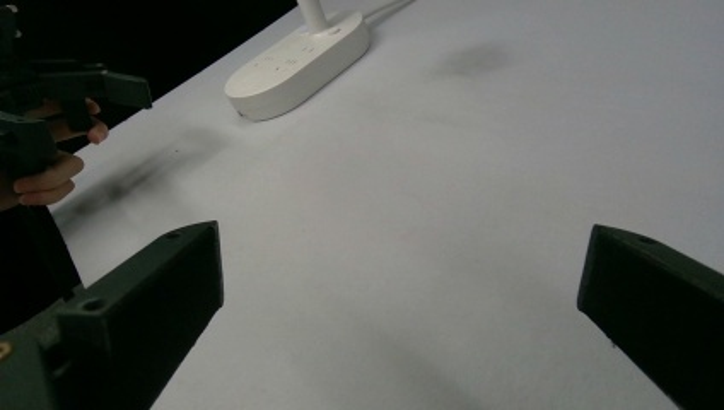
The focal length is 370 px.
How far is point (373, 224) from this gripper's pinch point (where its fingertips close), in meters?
0.117

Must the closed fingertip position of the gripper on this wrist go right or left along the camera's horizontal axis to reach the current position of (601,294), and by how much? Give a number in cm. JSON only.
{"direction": "right", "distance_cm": 4.6}

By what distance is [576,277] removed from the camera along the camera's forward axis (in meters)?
0.165

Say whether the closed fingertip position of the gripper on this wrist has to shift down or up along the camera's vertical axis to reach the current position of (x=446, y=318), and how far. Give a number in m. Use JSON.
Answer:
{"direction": "down", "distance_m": 0.045}

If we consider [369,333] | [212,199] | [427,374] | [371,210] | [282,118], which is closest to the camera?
[427,374]

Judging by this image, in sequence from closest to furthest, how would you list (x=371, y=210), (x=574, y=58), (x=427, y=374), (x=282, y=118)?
1. (x=427, y=374)
2. (x=371, y=210)
3. (x=574, y=58)
4. (x=282, y=118)

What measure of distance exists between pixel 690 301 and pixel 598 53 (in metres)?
0.262

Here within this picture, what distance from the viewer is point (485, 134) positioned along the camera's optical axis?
0.249 meters

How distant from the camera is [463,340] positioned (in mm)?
164

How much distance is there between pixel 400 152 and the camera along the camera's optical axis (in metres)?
0.267

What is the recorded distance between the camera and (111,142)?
490 mm

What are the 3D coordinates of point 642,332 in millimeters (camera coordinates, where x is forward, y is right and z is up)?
(74, 57, -25)

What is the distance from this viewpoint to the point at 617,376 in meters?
0.136

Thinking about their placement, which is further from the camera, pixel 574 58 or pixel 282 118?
pixel 282 118

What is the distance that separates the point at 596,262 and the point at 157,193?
14.35 inches

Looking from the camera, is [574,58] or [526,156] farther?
[574,58]

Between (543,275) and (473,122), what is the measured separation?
5.08 inches

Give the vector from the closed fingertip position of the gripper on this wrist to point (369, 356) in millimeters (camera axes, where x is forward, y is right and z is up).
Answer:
(62, -5, -63)

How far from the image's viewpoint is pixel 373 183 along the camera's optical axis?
25.6 centimetres

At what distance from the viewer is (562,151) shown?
21.6cm

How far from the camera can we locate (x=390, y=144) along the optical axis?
0.279m

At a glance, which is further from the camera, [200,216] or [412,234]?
[200,216]

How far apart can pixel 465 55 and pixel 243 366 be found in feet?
0.985

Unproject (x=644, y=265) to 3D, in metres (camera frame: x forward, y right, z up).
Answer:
(0.072, 0.056, -0.012)

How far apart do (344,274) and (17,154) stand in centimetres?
22.6

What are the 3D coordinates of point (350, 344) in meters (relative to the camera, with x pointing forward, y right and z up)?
(0.182, -0.005, -0.068)
